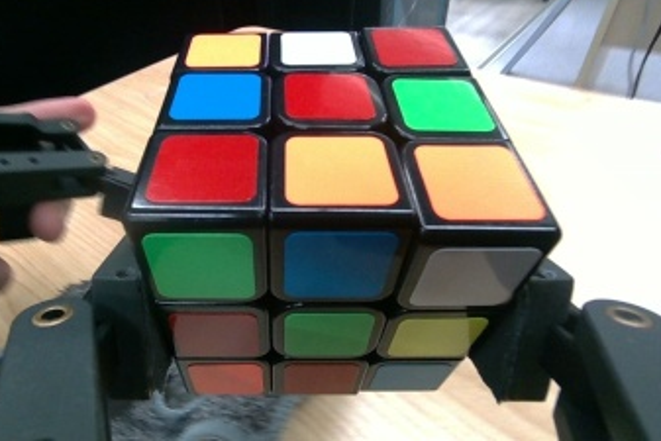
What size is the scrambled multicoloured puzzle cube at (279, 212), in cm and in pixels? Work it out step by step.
Real span ≈ 6.0 cm
Edges: (126, 218), (543, 204)
Apparent span = √((543 - 126)² + (218 - 204)²) = 417 px
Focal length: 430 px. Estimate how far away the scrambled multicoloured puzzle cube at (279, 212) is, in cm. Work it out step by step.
Depth = focal length · real span / apparent span = 430 · 6.0 / 417 = 6.2 cm
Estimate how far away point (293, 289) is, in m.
0.070
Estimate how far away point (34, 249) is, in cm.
30.0
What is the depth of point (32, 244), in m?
0.304
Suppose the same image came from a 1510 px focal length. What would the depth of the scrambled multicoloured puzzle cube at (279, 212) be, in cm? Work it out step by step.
Depth = focal length · real span / apparent span = 1510 · 6.0 / 417 = 21.7 cm
